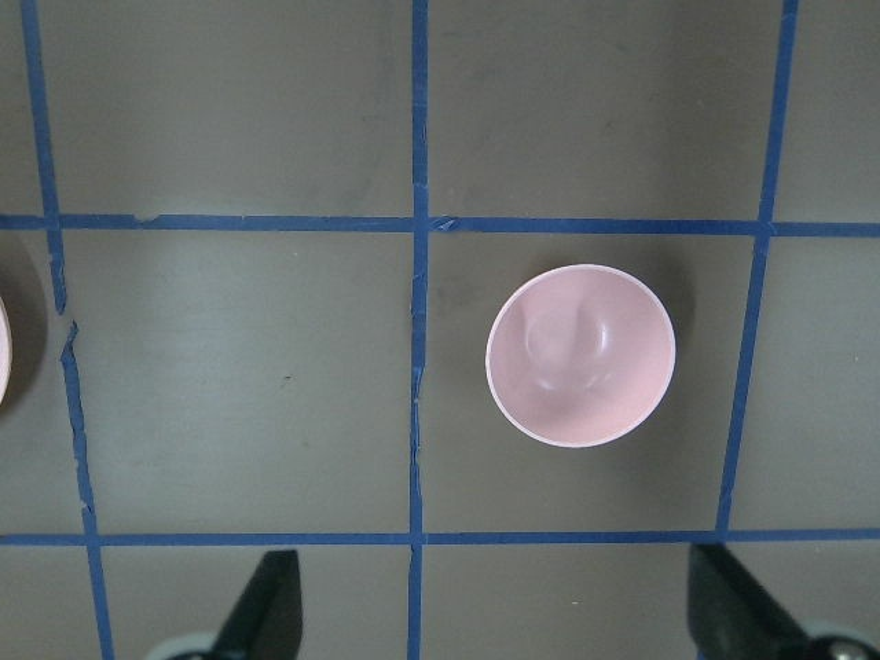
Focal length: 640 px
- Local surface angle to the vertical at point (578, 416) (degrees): 25°
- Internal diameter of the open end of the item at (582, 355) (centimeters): 11.4 cm
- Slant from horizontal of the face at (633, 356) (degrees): 61°
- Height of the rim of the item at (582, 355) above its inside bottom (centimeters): 5.0 cm
